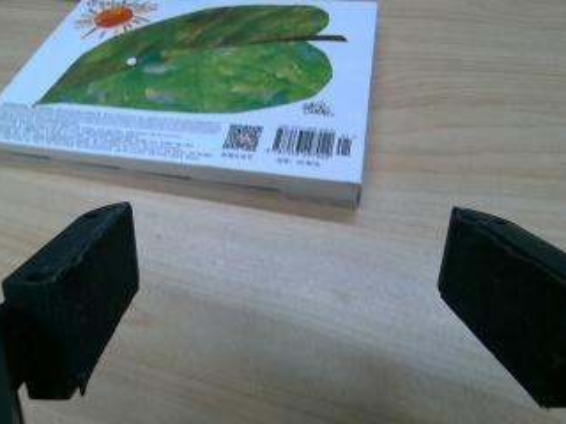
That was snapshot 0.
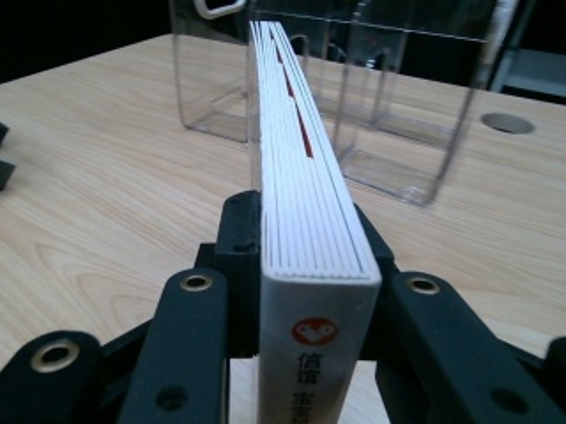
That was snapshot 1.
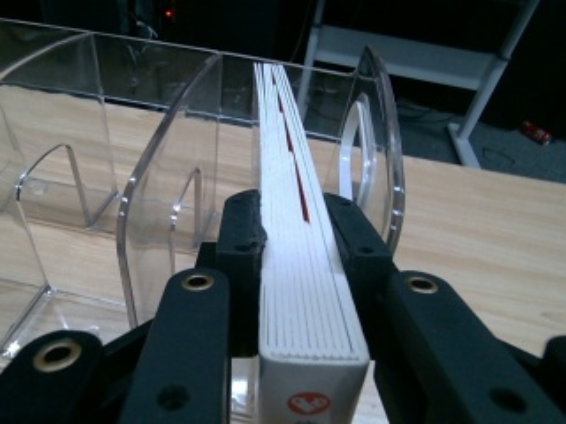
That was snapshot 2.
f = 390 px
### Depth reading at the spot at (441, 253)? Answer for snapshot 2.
11.8 inches

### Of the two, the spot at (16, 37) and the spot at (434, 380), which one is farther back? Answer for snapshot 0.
the spot at (16, 37)

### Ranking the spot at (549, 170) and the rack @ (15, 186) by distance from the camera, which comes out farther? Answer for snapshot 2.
the spot at (549, 170)

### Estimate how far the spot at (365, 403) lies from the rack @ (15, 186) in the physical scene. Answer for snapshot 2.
8.1 inches

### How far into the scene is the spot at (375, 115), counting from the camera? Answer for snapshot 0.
7.4 inches

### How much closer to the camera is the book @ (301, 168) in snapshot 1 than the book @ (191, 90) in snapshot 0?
3.6 inches

